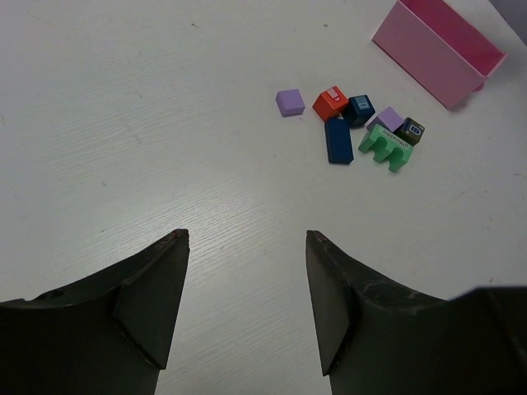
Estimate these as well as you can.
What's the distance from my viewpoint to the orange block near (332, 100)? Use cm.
41.8 centimeters.

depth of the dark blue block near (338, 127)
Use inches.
16.7 inches.

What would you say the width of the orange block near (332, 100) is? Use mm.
41 millimeters.

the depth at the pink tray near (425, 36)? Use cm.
45.6 centimeters.

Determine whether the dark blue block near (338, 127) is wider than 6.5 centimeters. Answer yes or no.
No.

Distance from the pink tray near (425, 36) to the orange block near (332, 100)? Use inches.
7.1 inches.

